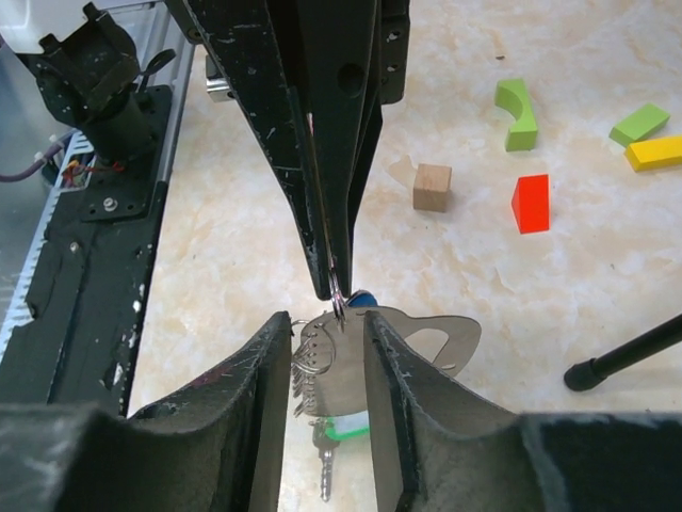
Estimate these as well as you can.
[request] Split the photo with one vertical cut so the wooden cube at [432, 176] and the yellow block at [654, 154] land in different parts: is the wooden cube at [432, 176] in the left or right part? Return JSON.
[reply] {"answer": "left"}
[request] If the wooden cube at [432, 176] were turned to face the yellow block at [654, 154], would it be facing to the right or left in the photo? Return JSON.
[reply] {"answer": "right"}
